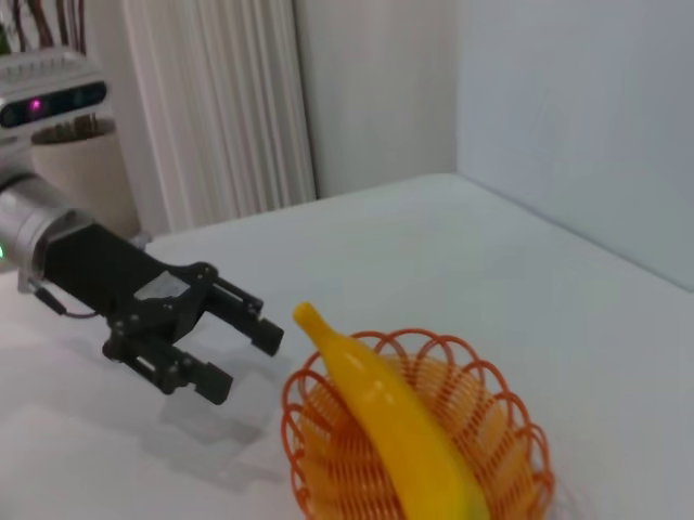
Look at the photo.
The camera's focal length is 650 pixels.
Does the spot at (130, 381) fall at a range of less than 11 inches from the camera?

no

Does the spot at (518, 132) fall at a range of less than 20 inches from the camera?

no

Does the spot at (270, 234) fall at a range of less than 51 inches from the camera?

yes

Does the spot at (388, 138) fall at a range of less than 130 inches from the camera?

yes

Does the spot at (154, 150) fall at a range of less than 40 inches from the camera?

no

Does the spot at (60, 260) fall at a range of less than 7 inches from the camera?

no

